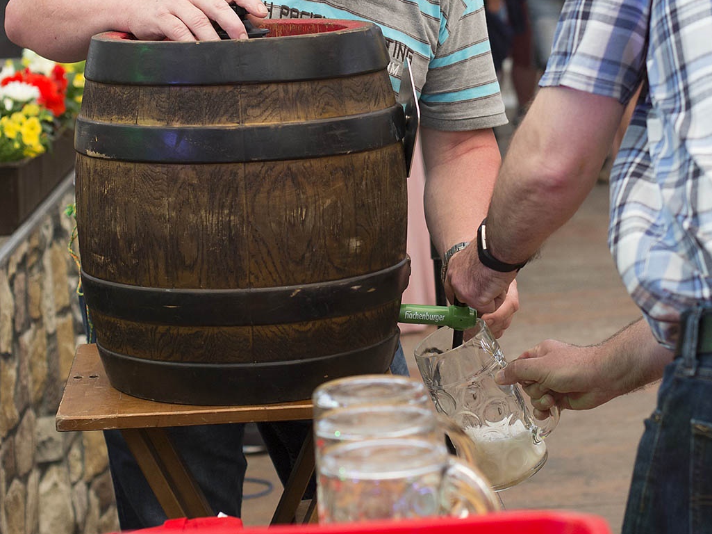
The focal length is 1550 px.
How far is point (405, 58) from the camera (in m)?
2.124
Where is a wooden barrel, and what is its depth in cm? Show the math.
Position in the image: (242, 213)
Endpoints: (225, 403), (268, 23)
Size in pixels = √((268 - 225)² + (403 - 23)²) = 382 px
Real size ≈ 44.9 cm
Distance from the camera = focal length · real size / size in pixels = 1550 · 44.9 / 382 = 182.2 cm
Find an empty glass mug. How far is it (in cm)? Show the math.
Position in the image: (397, 482)
Endpoints: (319, 478), (494, 492)
Size in pixels = √((494 - 319)² + (492 - 478)²) = 176 px
Real size ≈ 15.7 cm
Distance from the camera = focal length · real size / size in pixels = 1550 · 15.7 / 176 = 138.3 cm
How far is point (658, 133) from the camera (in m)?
1.639
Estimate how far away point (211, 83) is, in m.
1.778
